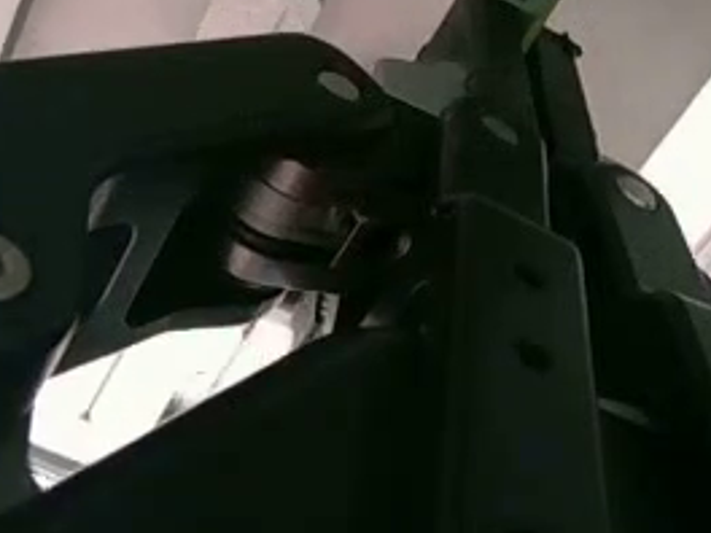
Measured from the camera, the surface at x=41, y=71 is 97 millimeters away.
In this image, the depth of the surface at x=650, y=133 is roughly 204 millimeters.
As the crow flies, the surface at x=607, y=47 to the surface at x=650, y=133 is 21 millimeters.
